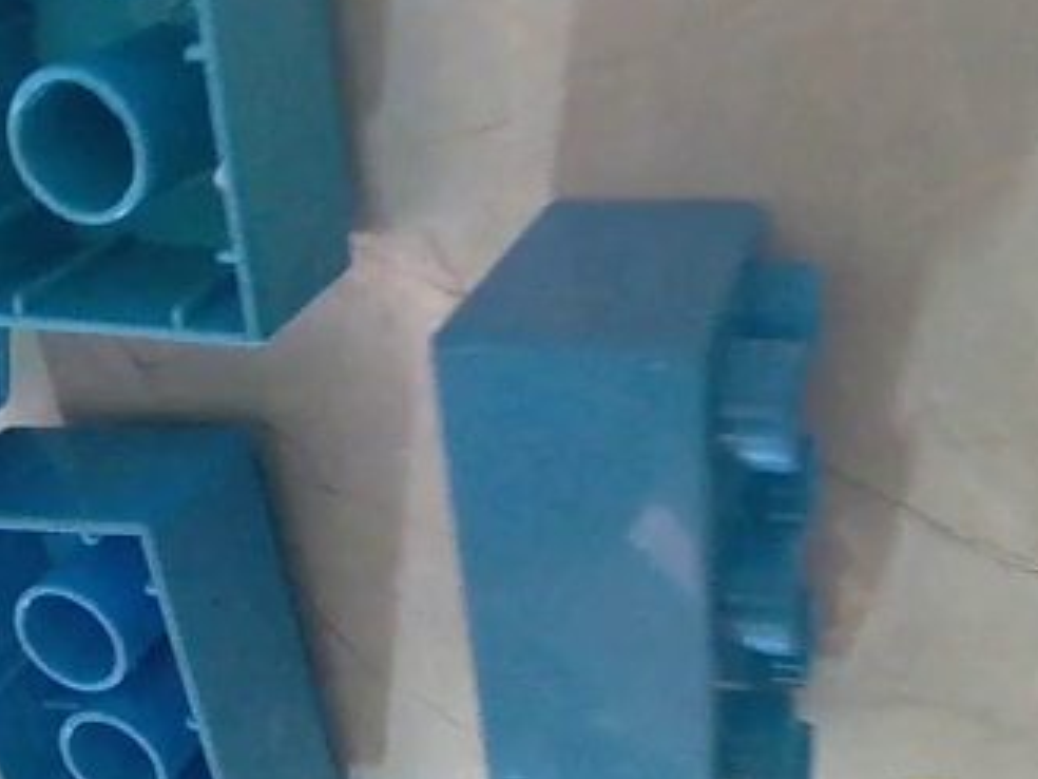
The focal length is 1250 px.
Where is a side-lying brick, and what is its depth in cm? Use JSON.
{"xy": [599, 590], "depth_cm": 9.1}
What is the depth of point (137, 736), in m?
0.129
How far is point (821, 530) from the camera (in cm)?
11.9
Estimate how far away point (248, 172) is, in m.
0.097
